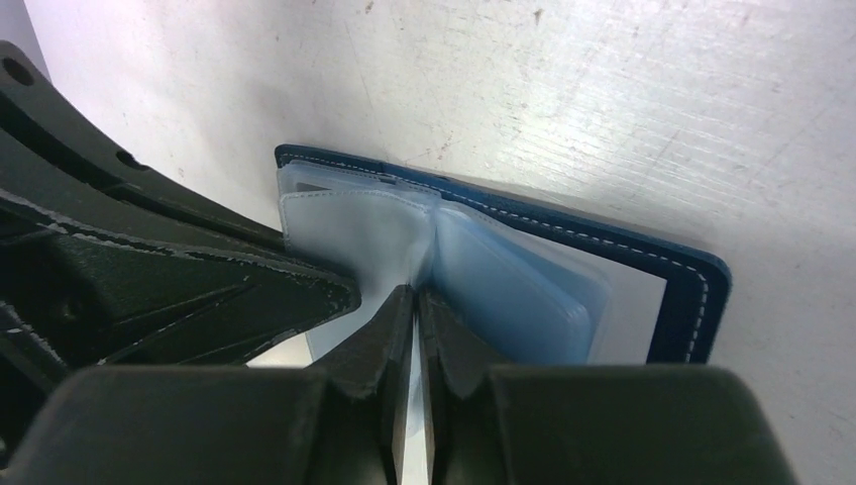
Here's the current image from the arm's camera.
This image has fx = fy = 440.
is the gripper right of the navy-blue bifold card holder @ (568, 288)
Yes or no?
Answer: no
